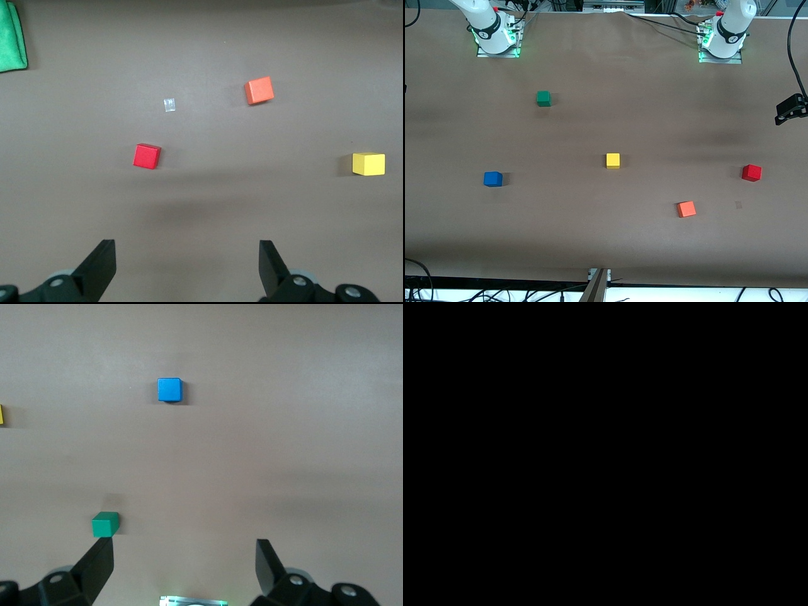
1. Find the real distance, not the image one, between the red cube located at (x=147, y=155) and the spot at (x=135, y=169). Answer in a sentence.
The real-world distance between the red cube located at (x=147, y=155) and the spot at (x=135, y=169) is approximately 0.077 metres.
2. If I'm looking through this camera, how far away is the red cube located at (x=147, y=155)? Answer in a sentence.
The camera is separated from the red cube located at (x=147, y=155) by 0.547 metres.
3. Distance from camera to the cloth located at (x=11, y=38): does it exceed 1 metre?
no
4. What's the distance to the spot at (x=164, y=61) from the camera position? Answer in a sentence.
The spot at (x=164, y=61) appears at a camera distance of 0.575 metres.
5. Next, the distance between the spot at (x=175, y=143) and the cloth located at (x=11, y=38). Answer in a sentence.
Taking depth into account, the spot at (x=175, y=143) and the cloth located at (x=11, y=38) are 0.432 metres apart.
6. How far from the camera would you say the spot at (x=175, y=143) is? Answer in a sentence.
The z-distance from the camera to the spot at (x=175, y=143) is 0.597 metres.
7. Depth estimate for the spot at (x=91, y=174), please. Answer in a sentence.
In camera coordinates, the spot at (x=91, y=174) has a depth of 0.598 metres.
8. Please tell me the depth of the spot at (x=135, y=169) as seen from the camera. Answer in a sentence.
From where the picture was taken, the spot at (x=135, y=169) is about 0.601 metres away.
